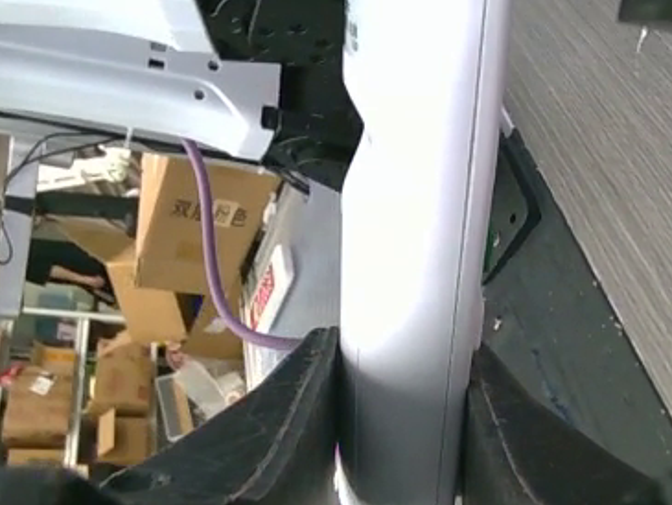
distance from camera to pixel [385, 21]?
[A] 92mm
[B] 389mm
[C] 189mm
[A] 92mm
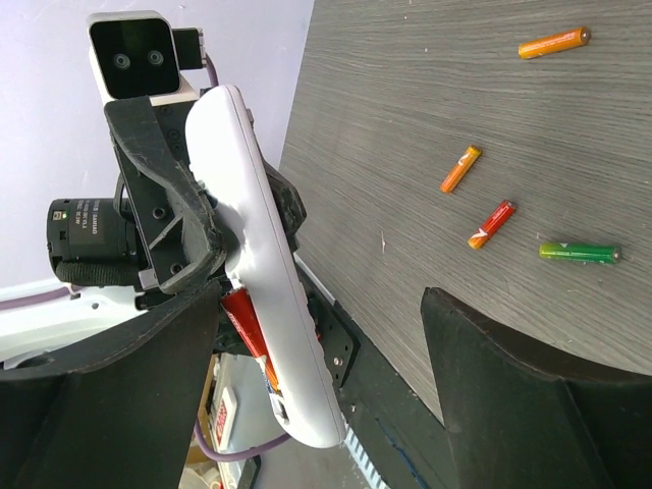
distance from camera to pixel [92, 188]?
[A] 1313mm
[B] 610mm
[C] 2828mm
[B] 610mm
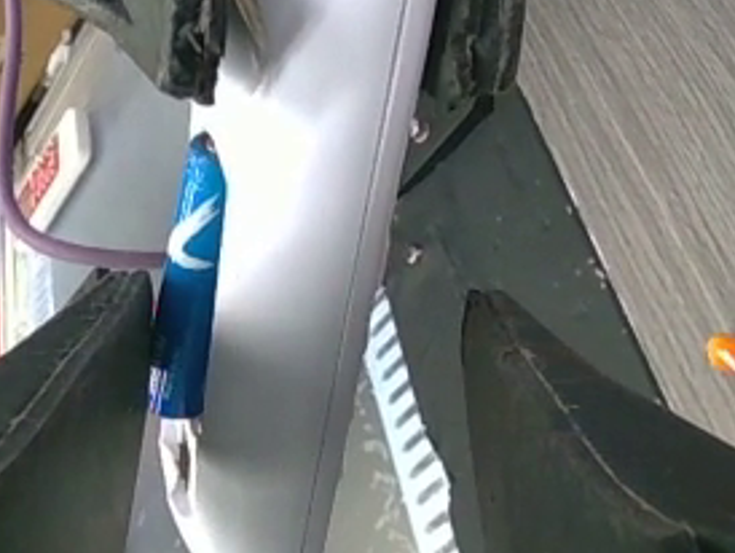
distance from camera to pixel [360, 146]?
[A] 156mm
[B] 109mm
[B] 109mm
